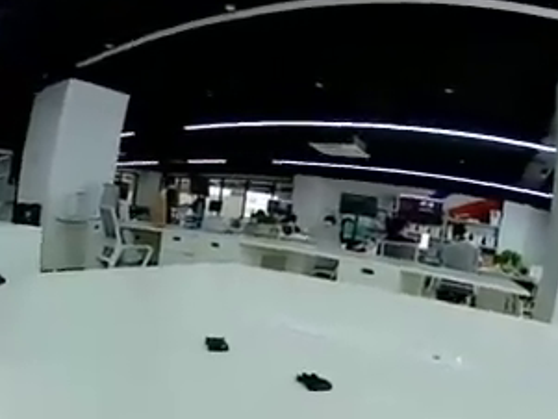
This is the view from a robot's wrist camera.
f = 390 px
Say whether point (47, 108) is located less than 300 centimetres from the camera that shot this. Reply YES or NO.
NO
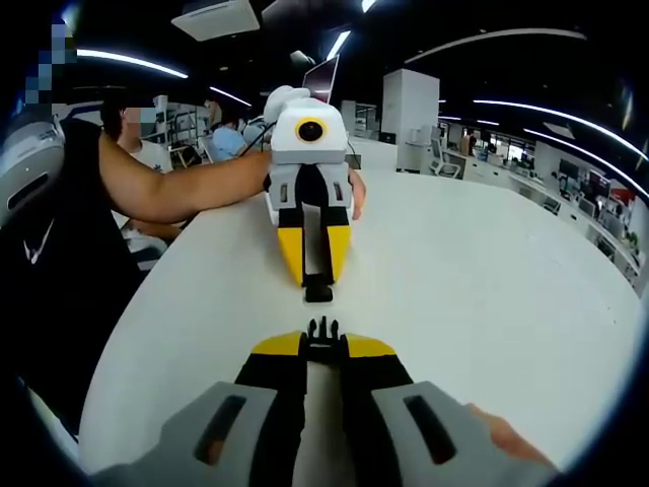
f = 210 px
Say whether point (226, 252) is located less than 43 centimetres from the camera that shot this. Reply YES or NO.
YES
